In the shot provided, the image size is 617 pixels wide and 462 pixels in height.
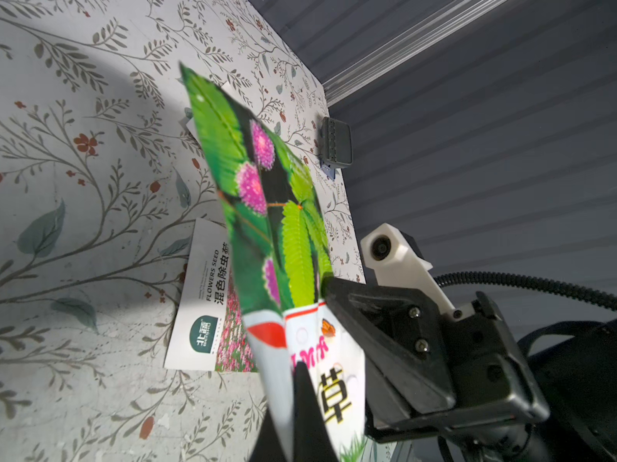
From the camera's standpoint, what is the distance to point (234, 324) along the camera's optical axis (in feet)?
0.736

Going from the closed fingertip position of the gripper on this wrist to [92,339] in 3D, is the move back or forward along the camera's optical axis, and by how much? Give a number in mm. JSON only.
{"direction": "forward", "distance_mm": 41}

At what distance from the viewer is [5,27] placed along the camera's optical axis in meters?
0.133

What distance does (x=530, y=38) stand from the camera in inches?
19.46

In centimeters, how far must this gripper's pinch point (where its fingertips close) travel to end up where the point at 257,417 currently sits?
16.9

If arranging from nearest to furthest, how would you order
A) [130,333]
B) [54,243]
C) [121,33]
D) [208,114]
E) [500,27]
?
[208,114]
[54,243]
[130,333]
[121,33]
[500,27]

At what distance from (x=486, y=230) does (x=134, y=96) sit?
22.33 inches

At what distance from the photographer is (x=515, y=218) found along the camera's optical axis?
48.7 cm

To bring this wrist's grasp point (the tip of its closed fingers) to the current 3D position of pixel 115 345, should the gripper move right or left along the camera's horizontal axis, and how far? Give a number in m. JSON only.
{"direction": "left", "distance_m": 0.107}

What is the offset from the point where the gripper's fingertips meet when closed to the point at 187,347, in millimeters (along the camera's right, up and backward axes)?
(-81, -29, -88)

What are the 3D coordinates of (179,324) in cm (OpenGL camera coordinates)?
(-9.4, -6.3, -18.0)

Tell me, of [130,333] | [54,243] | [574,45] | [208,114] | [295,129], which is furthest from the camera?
[574,45]

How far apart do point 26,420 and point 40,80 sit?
0.567 ft

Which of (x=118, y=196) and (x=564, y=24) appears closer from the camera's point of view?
(x=118, y=196)

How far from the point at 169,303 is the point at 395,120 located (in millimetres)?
589

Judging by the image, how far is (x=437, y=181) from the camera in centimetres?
55.3

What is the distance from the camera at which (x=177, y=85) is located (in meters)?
0.233

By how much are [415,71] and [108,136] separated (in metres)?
0.620

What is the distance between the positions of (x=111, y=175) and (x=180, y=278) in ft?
0.272

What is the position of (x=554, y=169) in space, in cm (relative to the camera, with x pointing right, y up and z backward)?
(40.6, 9.7, -46.6)

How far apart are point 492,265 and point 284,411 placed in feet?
1.797

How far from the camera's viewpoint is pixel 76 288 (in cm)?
13.5

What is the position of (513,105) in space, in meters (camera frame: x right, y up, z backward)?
(0.365, 0.213, -0.500)

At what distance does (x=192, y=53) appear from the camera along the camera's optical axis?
0.260 m

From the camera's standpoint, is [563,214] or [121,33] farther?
[563,214]

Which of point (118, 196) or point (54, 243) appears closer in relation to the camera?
point (54, 243)

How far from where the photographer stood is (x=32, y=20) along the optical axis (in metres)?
0.145
